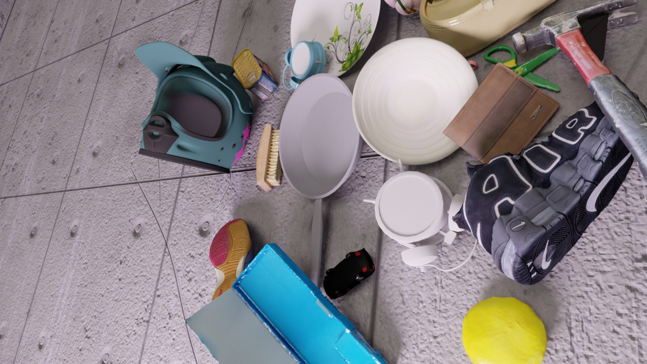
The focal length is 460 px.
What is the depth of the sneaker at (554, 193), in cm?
54.6
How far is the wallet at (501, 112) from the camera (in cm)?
61.4
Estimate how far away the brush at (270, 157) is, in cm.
84.1
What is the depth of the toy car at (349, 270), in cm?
68.1
